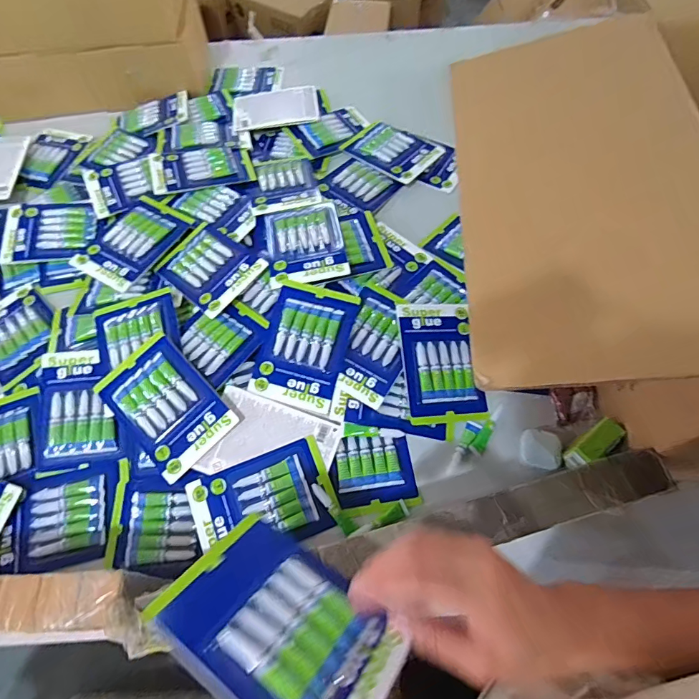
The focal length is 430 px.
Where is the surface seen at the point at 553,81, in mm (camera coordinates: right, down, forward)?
(231, -303, 488)

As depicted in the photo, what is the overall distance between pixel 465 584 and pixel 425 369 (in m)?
0.351

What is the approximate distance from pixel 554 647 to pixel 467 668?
0.053 m

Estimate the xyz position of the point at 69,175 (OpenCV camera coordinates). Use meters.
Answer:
(-0.530, -0.331, 0.820)

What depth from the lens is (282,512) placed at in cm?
52.2

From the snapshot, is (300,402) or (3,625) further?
(300,402)

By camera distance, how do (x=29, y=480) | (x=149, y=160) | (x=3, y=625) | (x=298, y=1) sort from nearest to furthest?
1. (x=3, y=625)
2. (x=29, y=480)
3. (x=149, y=160)
4. (x=298, y=1)

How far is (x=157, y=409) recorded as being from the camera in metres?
0.553

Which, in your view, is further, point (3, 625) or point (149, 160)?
point (149, 160)

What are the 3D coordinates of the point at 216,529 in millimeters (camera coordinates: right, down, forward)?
(-161, 218, 523)

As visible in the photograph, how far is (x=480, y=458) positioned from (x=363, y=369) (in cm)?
19.2

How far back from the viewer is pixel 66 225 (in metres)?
0.717

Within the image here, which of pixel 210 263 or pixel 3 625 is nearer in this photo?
pixel 3 625

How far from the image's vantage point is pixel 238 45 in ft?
3.277

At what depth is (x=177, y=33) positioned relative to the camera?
2.732 feet

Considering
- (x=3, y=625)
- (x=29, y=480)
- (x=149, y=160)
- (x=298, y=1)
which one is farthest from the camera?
(x=298, y=1)

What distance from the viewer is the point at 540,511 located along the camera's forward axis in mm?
442

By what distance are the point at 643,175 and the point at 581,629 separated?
40.1 centimetres

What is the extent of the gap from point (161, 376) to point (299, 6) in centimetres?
196.4

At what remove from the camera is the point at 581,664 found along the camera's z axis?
10.43 inches

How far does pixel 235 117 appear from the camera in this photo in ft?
2.824

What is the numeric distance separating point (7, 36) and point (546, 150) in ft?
3.191

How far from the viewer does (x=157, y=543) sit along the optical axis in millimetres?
519
